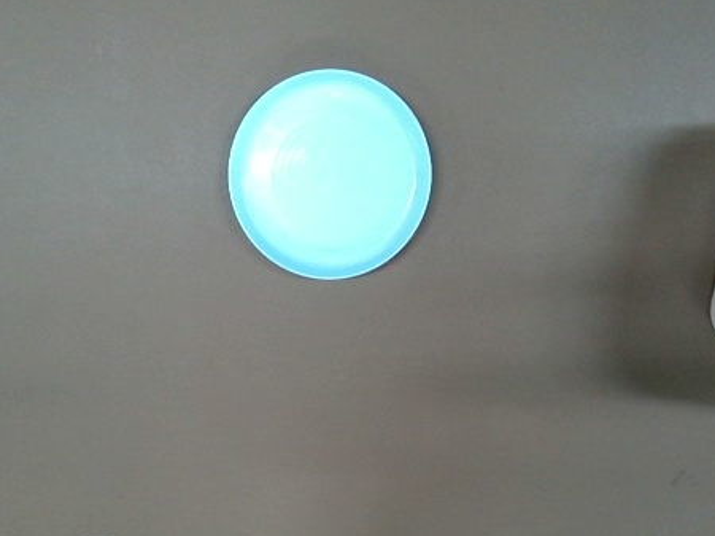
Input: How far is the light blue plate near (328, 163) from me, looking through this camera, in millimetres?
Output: Approx. 565 millimeters.
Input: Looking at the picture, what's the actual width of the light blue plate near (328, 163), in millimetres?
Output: Approx. 185 millimeters.
